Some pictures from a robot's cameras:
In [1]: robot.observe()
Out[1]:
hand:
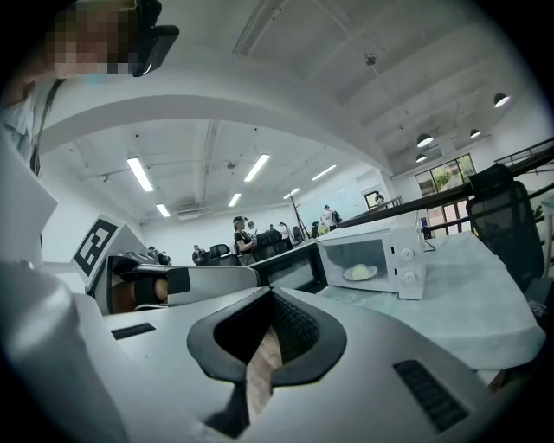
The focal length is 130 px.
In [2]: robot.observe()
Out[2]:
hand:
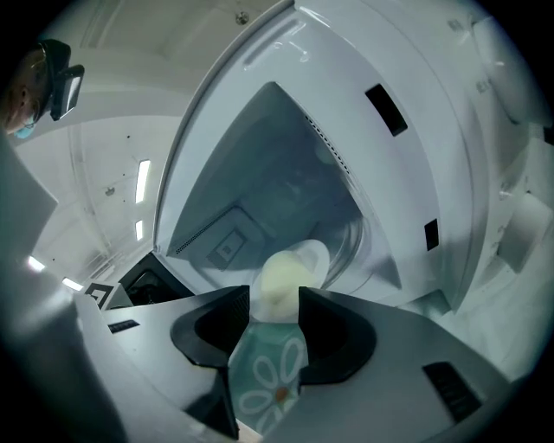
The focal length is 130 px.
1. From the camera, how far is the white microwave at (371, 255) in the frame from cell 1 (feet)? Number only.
2.1
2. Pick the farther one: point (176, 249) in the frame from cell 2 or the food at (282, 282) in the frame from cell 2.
point (176, 249) in the frame from cell 2
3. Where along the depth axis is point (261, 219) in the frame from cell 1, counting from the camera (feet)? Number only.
18.3
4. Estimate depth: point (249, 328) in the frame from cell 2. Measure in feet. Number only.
0.8
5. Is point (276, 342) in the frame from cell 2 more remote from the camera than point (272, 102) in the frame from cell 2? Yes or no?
yes
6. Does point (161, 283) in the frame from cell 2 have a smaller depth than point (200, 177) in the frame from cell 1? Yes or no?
yes
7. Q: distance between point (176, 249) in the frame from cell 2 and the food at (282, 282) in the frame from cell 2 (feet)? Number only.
0.7
